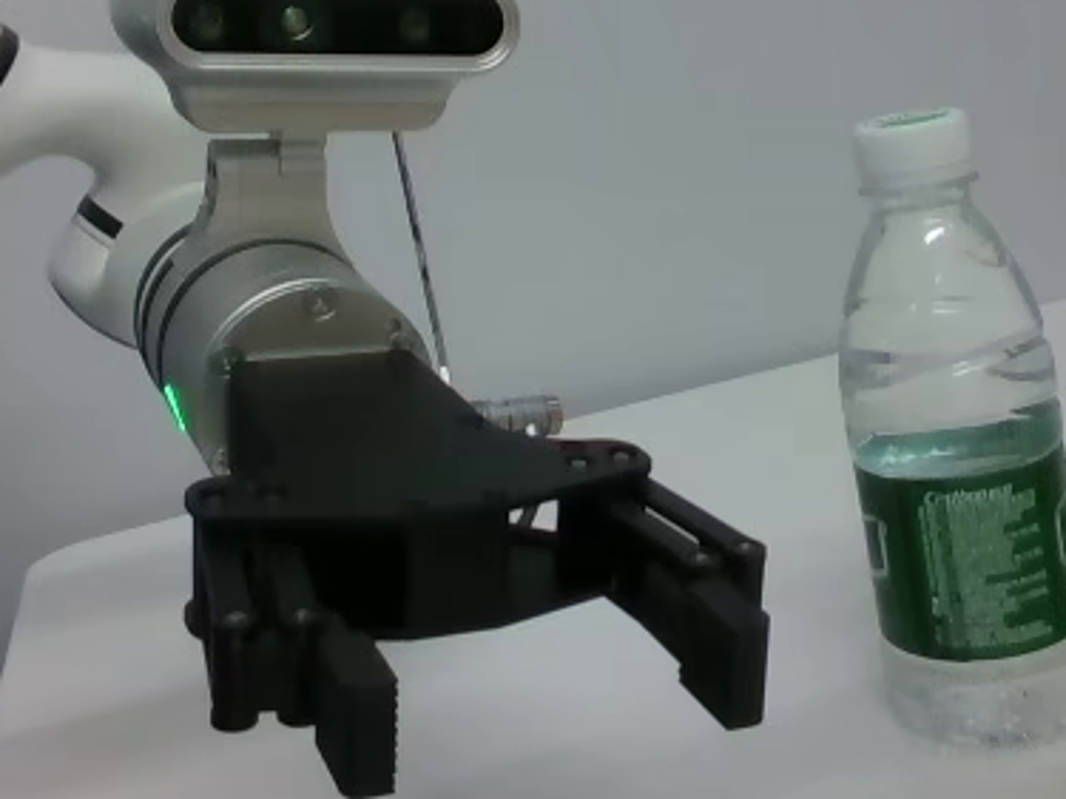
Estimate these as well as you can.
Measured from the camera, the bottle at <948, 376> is 47.0 centimeters away.
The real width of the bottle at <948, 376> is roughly 5.7 centimeters.
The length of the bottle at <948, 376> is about 17.8 centimeters.
